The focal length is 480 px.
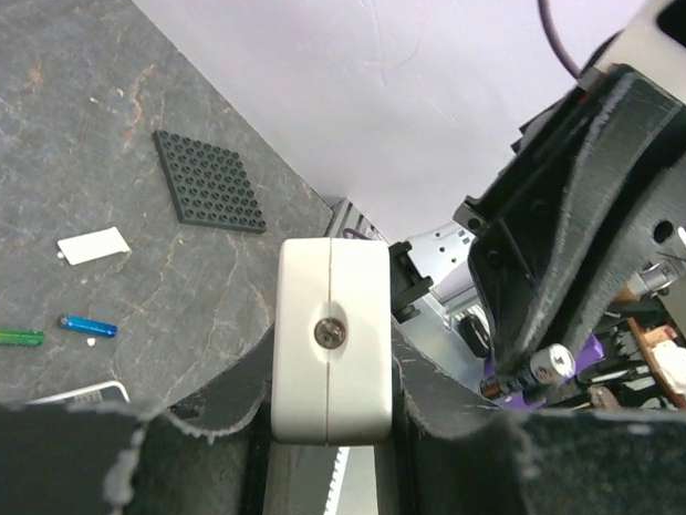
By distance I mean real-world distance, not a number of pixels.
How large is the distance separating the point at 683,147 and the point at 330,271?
17.1 cm

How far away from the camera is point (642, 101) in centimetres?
17.5

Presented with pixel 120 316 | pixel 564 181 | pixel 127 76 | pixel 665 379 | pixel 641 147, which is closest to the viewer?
pixel 641 147

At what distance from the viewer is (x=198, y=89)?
2.267 feet

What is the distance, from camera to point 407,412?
0.243ft

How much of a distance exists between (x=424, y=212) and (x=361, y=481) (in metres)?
0.481

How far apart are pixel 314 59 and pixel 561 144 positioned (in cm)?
61.8

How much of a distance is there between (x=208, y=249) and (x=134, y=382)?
0.184 meters

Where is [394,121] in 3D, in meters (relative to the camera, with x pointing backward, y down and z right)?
(-0.772, -0.221, 0.084)

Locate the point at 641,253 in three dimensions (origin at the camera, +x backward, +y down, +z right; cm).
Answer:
(-17.6, -0.2, 11.1)

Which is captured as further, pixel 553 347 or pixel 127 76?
pixel 127 76

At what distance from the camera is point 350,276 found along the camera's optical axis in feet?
0.260

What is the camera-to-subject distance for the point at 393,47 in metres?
0.711

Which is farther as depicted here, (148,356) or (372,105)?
(372,105)

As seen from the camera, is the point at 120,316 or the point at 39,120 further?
the point at 39,120

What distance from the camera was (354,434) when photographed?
0.073m

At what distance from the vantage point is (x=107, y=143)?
0.504 metres

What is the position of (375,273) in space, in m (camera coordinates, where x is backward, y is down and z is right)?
(-0.080, 0.003, 0.005)

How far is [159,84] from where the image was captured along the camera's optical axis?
0.626 metres

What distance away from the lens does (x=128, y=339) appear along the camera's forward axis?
1.329ft

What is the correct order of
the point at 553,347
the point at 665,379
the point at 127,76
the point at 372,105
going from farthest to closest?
the point at 665,379, the point at 372,105, the point at 127,76, the point at 553,347

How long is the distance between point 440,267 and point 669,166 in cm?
36.4
